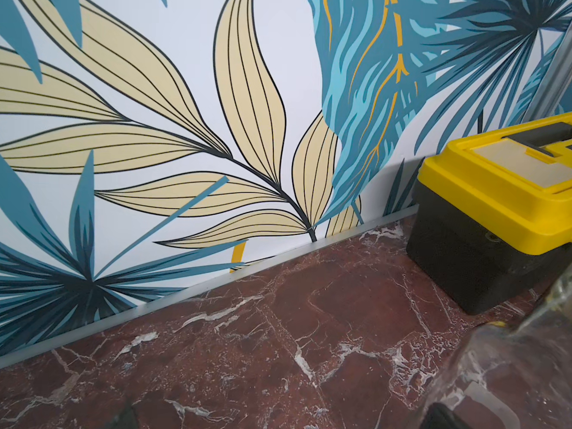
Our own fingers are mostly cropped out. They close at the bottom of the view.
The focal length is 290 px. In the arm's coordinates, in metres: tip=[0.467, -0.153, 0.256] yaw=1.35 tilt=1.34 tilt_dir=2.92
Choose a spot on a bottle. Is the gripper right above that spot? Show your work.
Bottle: pixel (509, 382)
Where the gripper would land: below the picture
Offset right in the picture ≈ 0.112 m
Offset up in the picture ≈ 0.030 m
Picture right, in the arm's axes = (cos(yaw), sin(yaw)) = (cos(1.35), sin(1.35)) = (0.219, 0.976)
Picture up, in the arm's axes = (-sin(yaw), cos(yaw)) = (-0.976, 0.219)
Move = offset right * picture right + offset up * picture up = 0.112 * (0.219, 0.976) + 0.030 * (-0.976, 0.219) = (-0.005, 0.116) m
New position = tip + move = (0.467, -0.153) + (-0.005, 0.116) = (0.462, -0.037) m
Length of the move = sqrt((-0.005)^2 + 0.116^2) = 0.116 m
Lined up (within 0.02 m)? 0.116 >= 0.02, so no
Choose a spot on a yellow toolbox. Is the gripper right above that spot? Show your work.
Yellow toolbox: pixel (521, 189)
Where the gripper would land: below the picture
Offset right in the picture ≈ 0.251 m
Offset up in the picture ≈ 0.230 m
Picture right, in the arm's axes = (cos(yaw), sin(yaw)) = (cos(1.35), sin(1.35)) = (0.219, 0.976)
Picture up, in the arm's axes = (-sin(yaw), cos(yaw)) = (-0.976, 0.219)
Move = offset right * picture right + offset up * picture up = 0.251 * (0.219, 0.976) + 0.230 * (-0.976, 0.219) = (-0.170, 0.295) m
New position = tip + move = (0.467, -0.153) + (-0.170, 0.295) = (0.297, 0.142) m
Length of the move = sqrt((-0.170)^2 + 0.295^2) = 0.340 m
Lined up (within 0.02 m)? 0.340 >= 0.02, so no
